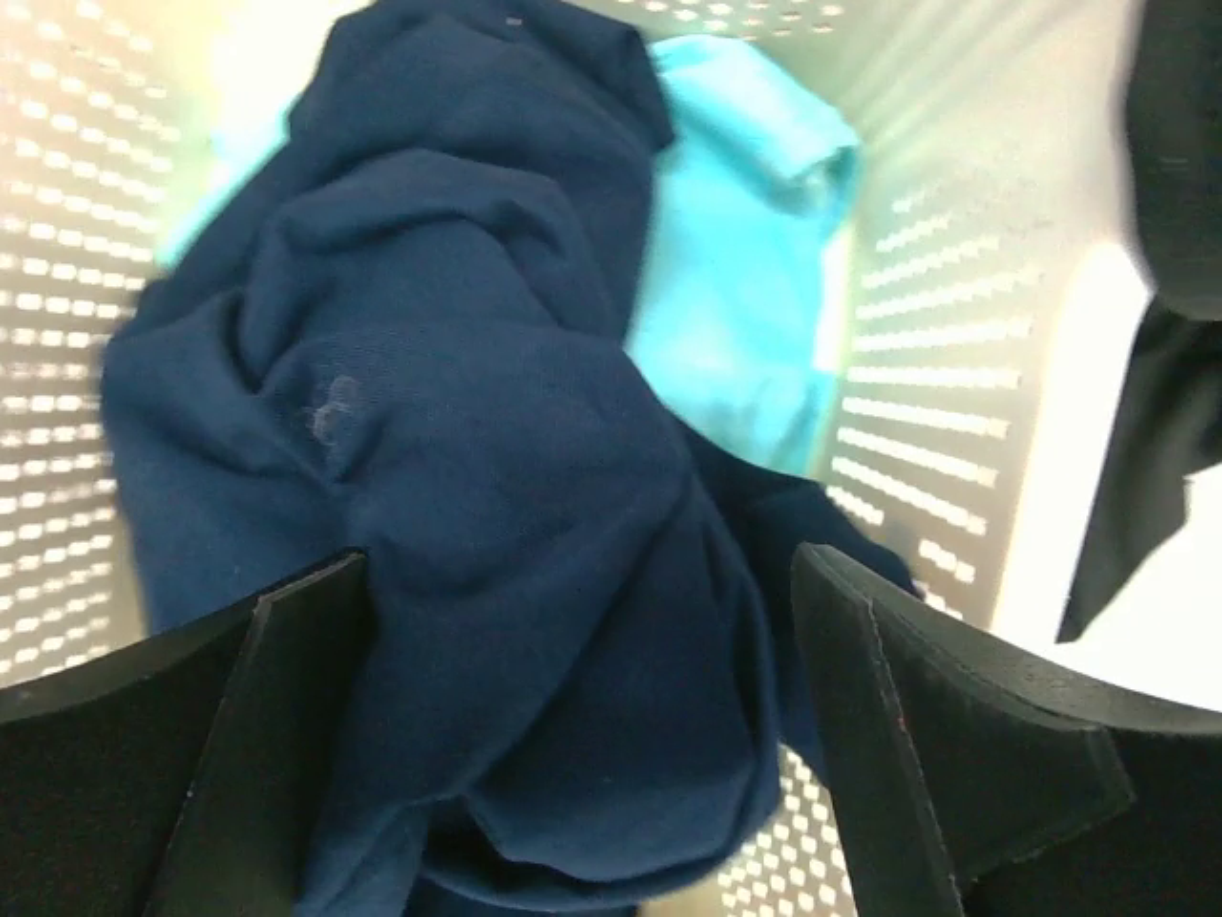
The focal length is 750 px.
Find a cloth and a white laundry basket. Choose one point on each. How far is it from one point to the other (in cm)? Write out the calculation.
Cloth: pixel (757, 176), depth ~ 24.8 cm
White laundry basket: pixel (990, 287), depth ~ 16.6 cm
Difference in the image plane ~ 6.8 cm
Depth difference = 24.8 - 16.6 = 8.2 cm
Total distance = sqrt(difference in the image plane**2 + depth difference**2) = sqrt(6.8**2 + 8.2**2) = 10.7 cm
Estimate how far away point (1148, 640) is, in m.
0.306
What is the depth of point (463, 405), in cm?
13.8
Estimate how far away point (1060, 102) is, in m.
0.145
